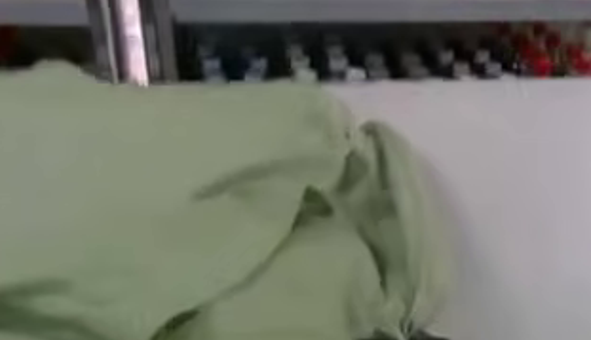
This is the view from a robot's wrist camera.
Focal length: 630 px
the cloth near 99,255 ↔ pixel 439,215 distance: 16.4 centimetres
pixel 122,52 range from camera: 84.9 centimetres
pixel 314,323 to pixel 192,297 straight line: 5.1 centimetres
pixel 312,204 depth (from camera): 31.4 centimetres
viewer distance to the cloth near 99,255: 28.4 centimetres
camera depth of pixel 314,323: 26.2 centimetres
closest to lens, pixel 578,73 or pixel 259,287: Pixel 259,287
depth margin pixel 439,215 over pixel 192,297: 6.9 centimetres
